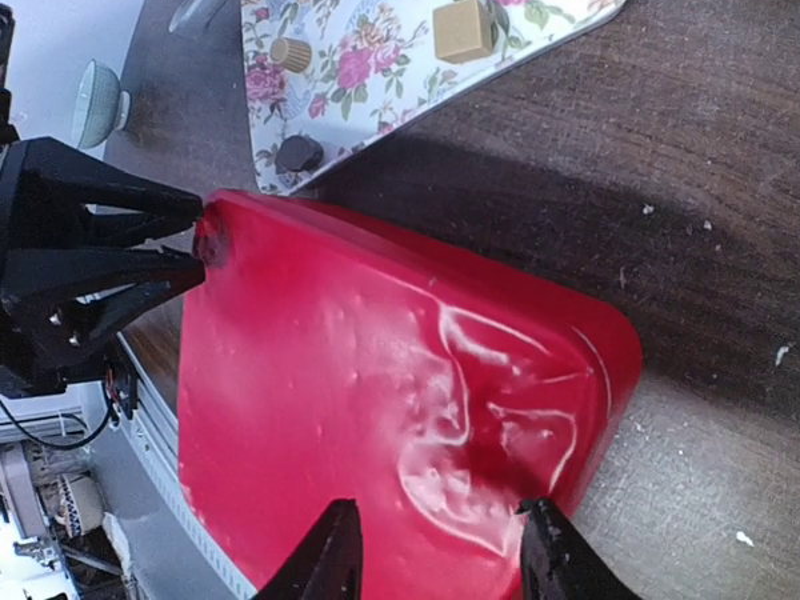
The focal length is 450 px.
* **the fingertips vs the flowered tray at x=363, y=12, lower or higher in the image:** lower
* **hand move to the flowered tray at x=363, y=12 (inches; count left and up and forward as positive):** (+1.5, +5.1, +7.2)
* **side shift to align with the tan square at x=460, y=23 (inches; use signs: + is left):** -0.3
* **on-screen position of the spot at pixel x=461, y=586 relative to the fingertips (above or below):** below
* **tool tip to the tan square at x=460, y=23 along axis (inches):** 4.7
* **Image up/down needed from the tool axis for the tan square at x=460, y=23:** up
